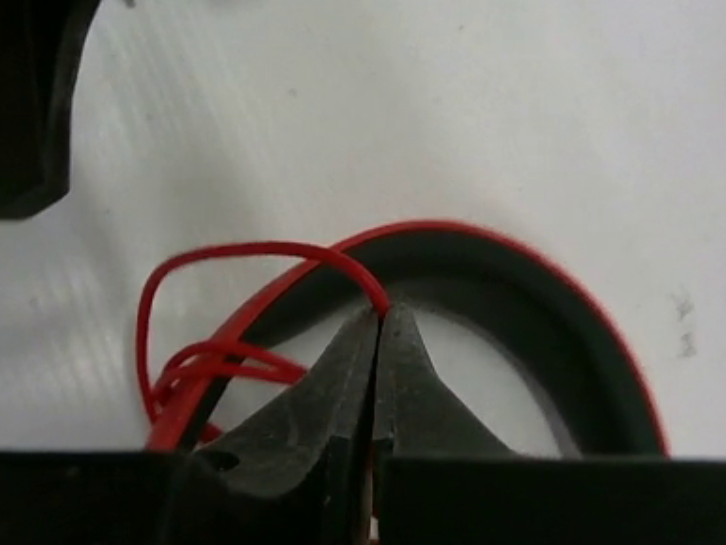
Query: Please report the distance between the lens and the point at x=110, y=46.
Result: 231 mm.
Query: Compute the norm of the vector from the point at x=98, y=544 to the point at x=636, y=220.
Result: 291 mm.
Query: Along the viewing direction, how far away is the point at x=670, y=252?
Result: 298 mm.
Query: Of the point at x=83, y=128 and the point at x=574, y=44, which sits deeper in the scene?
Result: The point at x=574, y=44.
